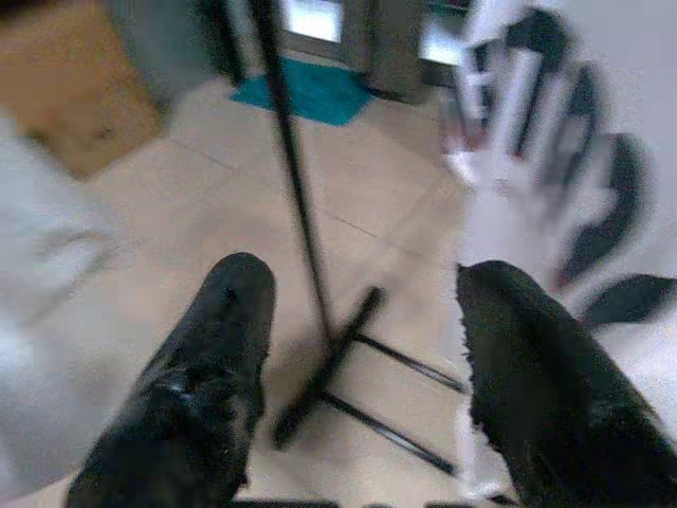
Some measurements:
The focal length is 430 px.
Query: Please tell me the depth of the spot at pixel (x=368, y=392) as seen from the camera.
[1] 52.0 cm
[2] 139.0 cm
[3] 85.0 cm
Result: 3
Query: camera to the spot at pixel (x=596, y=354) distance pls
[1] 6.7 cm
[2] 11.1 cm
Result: 1
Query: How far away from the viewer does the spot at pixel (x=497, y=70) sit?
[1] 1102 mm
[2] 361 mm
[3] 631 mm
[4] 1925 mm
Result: 2
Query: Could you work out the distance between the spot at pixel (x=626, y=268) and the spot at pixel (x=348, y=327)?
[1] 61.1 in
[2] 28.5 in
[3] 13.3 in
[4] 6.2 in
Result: 2
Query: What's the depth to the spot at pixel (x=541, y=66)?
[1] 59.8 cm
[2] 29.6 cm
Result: 2
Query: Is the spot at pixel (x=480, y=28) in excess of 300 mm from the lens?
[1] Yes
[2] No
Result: 1
